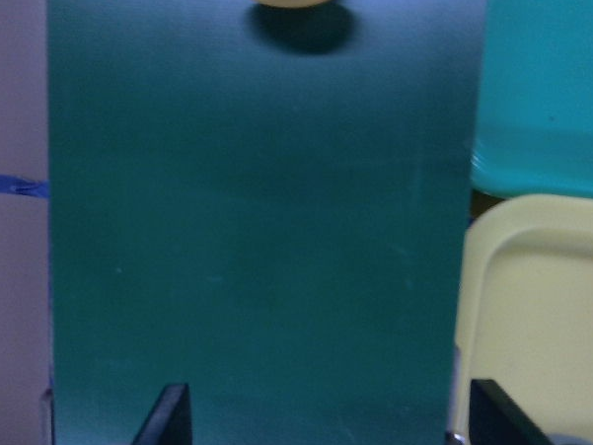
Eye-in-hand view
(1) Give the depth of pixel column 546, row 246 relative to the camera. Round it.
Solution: about 21 centimeters
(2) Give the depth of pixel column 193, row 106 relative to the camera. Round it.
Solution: about 16 centimeters
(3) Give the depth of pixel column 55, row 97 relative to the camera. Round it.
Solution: about 16 centimeters
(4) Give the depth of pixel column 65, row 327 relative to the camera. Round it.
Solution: about 17 centimeters
